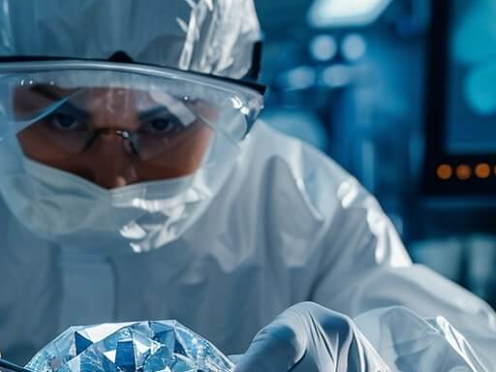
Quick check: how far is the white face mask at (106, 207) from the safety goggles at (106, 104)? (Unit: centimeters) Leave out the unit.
7.1
